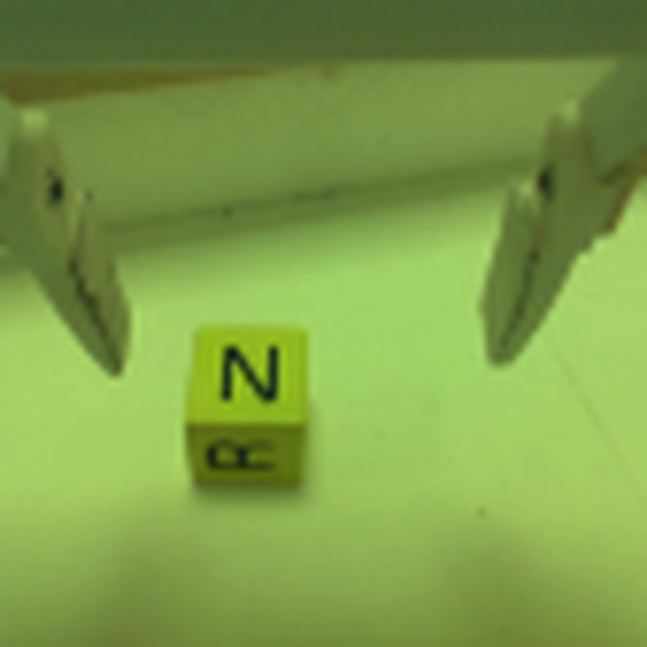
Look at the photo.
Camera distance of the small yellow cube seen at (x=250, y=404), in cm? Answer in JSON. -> {"answer_cm": 22.9}
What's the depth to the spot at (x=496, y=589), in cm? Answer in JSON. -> {"answer_cm": 23.9}
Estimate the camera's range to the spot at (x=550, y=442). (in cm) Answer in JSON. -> {"answer_cm": 27.1}
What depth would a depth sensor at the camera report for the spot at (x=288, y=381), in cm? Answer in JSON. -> {"answer_cm": 23.5}
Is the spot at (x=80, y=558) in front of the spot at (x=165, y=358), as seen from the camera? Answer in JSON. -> {"answer": true}
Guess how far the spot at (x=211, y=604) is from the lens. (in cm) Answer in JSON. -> {"answer_cm": 23.2}
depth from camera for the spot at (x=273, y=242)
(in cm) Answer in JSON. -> {"answer_cm": 32.1}
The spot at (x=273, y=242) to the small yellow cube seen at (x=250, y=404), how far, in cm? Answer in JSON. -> {"answer_cm": 10.7}
